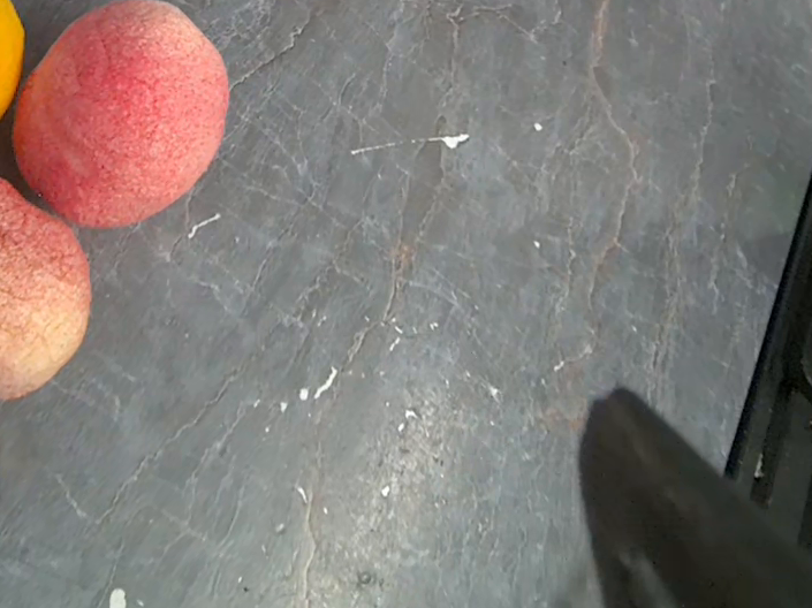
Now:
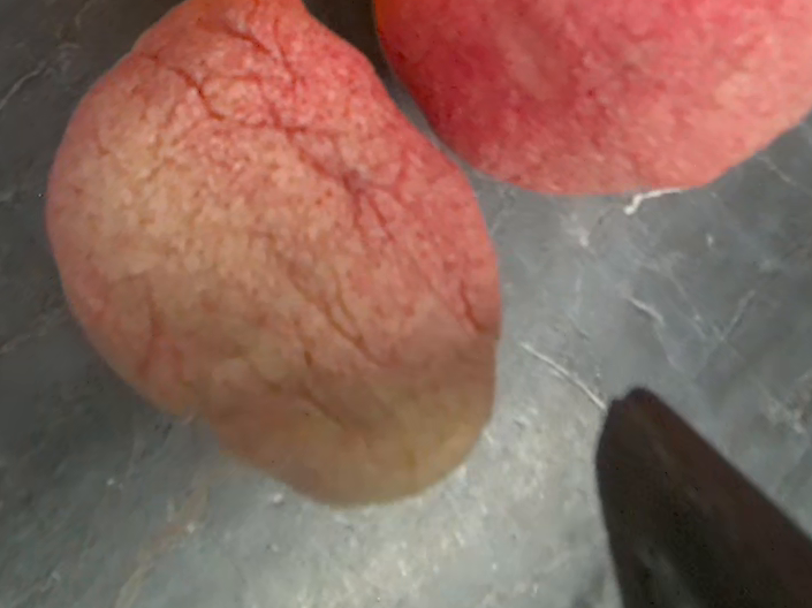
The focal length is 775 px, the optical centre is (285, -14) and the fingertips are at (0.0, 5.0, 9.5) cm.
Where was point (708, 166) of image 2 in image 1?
[167, 186]
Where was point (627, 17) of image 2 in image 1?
[103, 131]
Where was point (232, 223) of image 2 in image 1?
out of view
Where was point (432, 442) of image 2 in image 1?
[52, 329]
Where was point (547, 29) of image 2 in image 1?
[79, 145]
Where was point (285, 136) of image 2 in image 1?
out of view
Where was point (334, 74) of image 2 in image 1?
out of view
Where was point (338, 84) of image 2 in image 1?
out of view
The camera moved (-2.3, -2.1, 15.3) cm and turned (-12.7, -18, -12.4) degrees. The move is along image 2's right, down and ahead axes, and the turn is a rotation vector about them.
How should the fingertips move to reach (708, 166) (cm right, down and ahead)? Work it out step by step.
Match in image 1: (167, 186)
Lens distortion: small
Without the rotation = (167, 186) rotated by (12.7, 18, 12.4) degrees = (391, 7)
Disparity in x = 391 - 708 = -317 px
Pixels from centre = 391 - 285 = 106 px
Depth = (focal length × move right - pixels from centre × move ahead) / disparity = (775 × (-2.3) - 106 × 15.3) / (-317) = (-1782.5 - 1621.8) / (-317) = -3404.3 / (-317) = 10.7 cm
Right of the camera ≈ 5.9 cm
Down from the camera ≈ 2.3 cm
Offset = (right, down, depth) - fingertips = (5.9, 2.3, 10.7) - (0.0, 5.0, 9.5) = (5.9, -2.7, 1.2) cm
Is that point where the fingertips would close? no
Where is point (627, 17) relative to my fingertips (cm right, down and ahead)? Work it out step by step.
Match in image 1: (103, 131)
Lens distortion: small
Without the rotation = (103, 131) rotated by (12.7, 18, 12.4) degrees = (342, -59)
Disparity in x = 342 - 627 = -285 px
Pixels from centre = 342 - 285 = 57 px
Depth = (focal length × move right - pixels from centre × move ahead) / disparity = (775 × (-2.3) - 57 × 15.3) / (-285) = (-1782.5 - 872.1) / (-285) = -2654.6 / (-285) = 9.3 cm
Right of the camera = (x - centre x) × depth / focal length = (627 - 285) × 9.3 / 775 = 4.1 cm
Down from the camera = (y - centre y) × depth / focal length = (17 - (-14)) × 9.3 / 775 = 0.4 cm
Offset = (right, down, depth) - fingertips = (4.1, 0.4, 9.3) - (0.0, 5.0, 9.5) = (4.1, -4.6, -0.2) cm
Is that point where the fingertips would close? no
